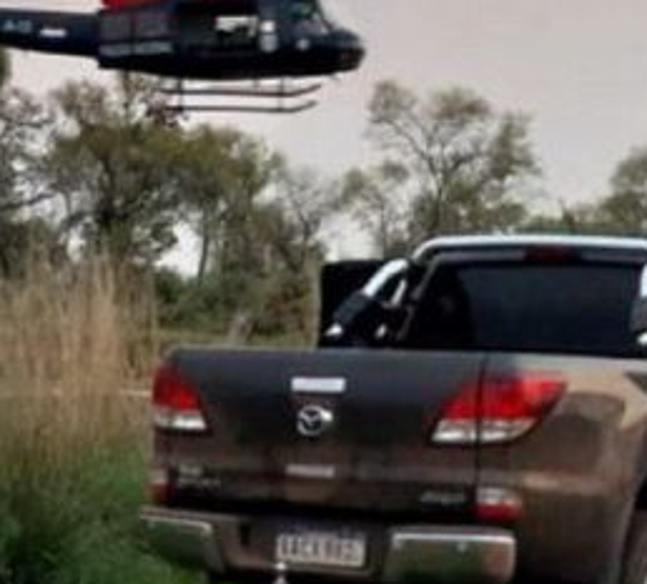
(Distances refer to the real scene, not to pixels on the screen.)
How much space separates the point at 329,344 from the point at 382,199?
3388cm

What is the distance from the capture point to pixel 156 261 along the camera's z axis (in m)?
14.0

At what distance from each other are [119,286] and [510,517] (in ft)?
17.4

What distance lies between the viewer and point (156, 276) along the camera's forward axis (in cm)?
1345

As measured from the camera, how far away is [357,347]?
30.3 ft

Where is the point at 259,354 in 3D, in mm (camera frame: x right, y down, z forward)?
(-248, 244, 8393)

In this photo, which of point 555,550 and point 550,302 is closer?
point 555,550

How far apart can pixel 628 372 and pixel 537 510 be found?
75 centimetres

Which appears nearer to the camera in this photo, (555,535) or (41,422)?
(555,535)

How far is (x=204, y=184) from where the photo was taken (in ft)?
131

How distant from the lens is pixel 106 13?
3748cm

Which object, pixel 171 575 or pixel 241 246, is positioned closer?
pixel 171 575

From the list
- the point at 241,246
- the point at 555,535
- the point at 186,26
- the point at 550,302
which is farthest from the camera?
the point at 186,26

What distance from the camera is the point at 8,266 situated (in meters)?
12.8

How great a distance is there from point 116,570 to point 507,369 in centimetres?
315

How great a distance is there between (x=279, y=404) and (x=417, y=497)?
2.31ft

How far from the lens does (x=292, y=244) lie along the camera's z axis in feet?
55.4

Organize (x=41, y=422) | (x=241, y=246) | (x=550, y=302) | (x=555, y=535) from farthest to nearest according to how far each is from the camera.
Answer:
1. (x=241, y=246)
2. (x=41, y=422)
3. (x=550, y=302)
4. (x=555, y=535)

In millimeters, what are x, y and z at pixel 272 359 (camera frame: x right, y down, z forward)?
(-198, 263, 8350)

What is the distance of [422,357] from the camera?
7973 mm

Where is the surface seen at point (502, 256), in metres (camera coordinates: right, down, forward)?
(0.79, -0.15, 9.39)

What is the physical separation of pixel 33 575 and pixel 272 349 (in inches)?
93.5

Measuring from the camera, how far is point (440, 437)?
7856mm
